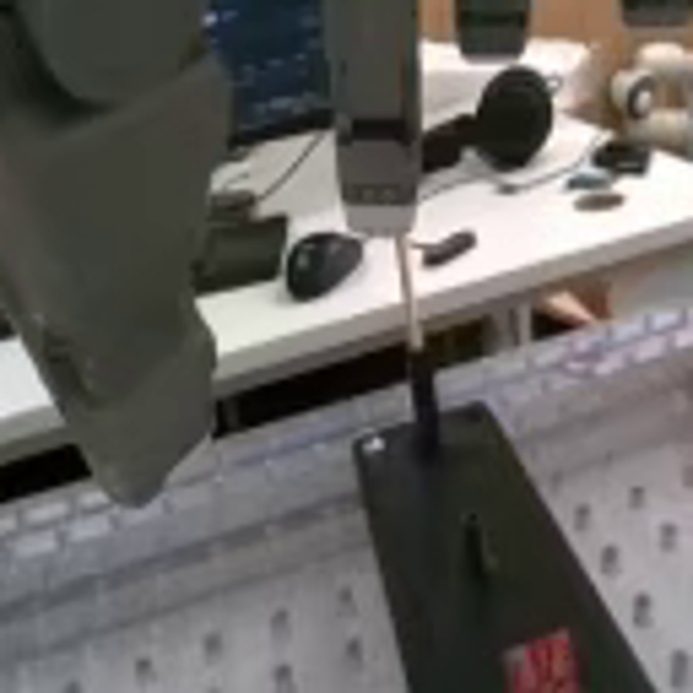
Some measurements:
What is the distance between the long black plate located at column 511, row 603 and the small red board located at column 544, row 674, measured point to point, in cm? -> approx. 4.8 centimetres
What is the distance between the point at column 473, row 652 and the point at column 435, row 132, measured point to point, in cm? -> approx. 88.6 centimetres
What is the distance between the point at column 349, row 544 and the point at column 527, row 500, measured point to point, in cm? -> approx. 7.7 centimetres
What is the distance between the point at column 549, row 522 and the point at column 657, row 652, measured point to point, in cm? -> approx. 6.1 centimetres
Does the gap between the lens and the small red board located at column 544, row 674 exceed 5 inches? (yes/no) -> yes
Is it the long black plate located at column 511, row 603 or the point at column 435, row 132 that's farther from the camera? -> the point at column 435, row 132
